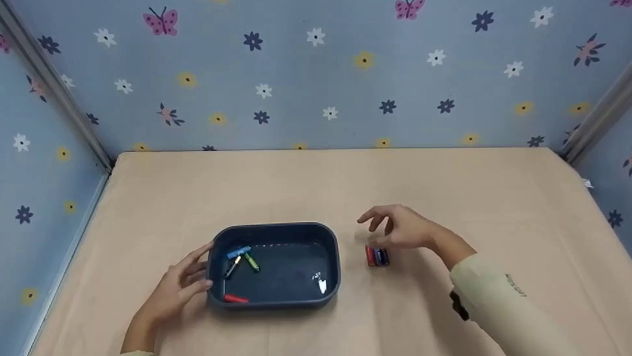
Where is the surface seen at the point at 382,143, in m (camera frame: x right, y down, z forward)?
(0.169, -0.086, 0.891)

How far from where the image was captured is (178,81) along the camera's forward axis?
0.754m

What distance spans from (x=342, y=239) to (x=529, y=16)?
0.544m

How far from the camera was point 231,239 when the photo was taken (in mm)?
706

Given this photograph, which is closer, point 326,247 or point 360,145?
point 326,247

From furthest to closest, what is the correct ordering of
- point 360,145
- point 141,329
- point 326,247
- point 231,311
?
point 360,145, point 326,247, point 231,311, point 141,329

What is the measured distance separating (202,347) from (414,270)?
426mm

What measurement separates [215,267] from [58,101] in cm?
50.7

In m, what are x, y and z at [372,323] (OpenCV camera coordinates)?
(0.101, 0.264, 0.611)

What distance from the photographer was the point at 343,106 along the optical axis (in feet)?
2.668

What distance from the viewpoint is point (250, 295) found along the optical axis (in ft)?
2.073

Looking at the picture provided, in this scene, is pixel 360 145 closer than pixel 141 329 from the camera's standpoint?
No

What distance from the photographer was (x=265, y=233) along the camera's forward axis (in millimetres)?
711

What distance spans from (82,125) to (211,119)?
0.997 ft

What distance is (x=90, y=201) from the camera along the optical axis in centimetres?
84.0

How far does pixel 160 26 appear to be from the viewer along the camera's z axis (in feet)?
2.179

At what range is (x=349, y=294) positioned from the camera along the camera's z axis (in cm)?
64.8

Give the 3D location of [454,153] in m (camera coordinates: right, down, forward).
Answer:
(0.353, -0.060, 0.902)

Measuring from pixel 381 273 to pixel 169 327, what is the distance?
41.5 centimetres

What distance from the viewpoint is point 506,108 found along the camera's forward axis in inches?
32.67

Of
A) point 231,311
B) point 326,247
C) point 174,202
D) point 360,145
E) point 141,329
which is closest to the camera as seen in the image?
point 141,329

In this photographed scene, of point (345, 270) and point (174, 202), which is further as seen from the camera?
point (174, 202)

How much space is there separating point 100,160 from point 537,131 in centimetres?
110.8
